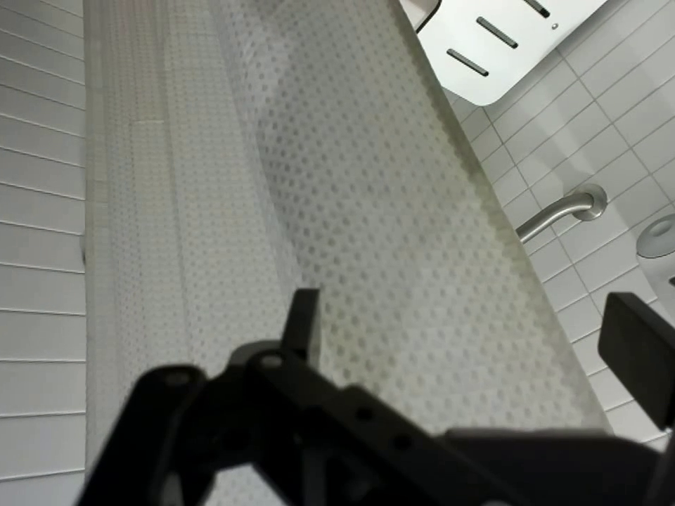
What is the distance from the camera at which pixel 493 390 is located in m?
0.200

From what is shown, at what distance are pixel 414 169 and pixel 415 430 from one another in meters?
0.189

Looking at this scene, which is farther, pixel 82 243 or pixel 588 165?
pixel 588 165

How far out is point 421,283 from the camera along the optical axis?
0.218m

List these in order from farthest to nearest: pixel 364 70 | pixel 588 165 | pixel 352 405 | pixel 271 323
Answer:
pixel 588 165 → pixel 271 323 → pixel 364 70 → pixel 352 405

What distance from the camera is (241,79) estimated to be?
294 millimetres

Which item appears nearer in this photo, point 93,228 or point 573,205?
point 93,228

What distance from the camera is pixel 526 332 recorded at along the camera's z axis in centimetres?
22.0

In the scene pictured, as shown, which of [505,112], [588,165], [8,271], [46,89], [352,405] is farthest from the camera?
[505,112]

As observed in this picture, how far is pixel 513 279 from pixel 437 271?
1.53 inches

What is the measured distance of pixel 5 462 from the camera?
2.104ft

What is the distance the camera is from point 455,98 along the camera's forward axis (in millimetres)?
1483

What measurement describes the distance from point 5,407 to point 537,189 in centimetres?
112.2

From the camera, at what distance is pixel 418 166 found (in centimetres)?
25.9

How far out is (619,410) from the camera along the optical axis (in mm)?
1013

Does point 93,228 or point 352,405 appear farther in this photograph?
point 93,228

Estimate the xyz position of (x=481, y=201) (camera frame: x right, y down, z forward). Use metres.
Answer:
(0.074, -0.027, 0.262)

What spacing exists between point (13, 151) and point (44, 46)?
1.011 ft

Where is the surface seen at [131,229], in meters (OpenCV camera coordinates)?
(-0.208, -0.024, 0.536)

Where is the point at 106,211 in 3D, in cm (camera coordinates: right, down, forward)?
(-27.3, -5.0, 62.9)

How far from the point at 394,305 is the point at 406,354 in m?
0.021

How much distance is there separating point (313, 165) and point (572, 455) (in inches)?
7.15

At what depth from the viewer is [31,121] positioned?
3.109 ft
